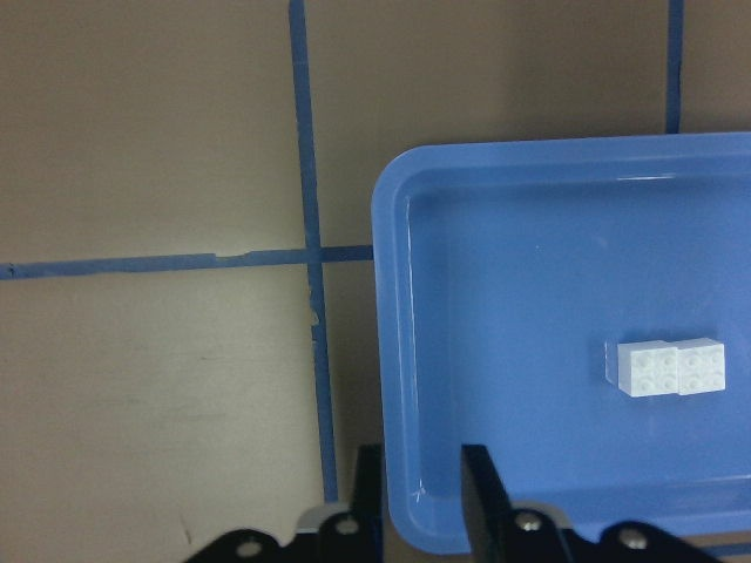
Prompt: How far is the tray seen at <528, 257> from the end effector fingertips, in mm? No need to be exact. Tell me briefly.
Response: Around 266 millimeters to the tray.

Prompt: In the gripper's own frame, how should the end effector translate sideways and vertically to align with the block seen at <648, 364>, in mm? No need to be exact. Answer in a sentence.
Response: You'd move 180 millimeters to the right and 24 millimeters down.

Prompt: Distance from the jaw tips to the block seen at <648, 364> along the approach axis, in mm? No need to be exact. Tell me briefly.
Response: Approximately 226 millimeters.

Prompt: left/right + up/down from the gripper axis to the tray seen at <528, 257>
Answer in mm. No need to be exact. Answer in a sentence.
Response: The alignment correction needed for the tray seen at <528, 257> in the gripper frame is 97 millimeters to the right and 51 millimeters up.

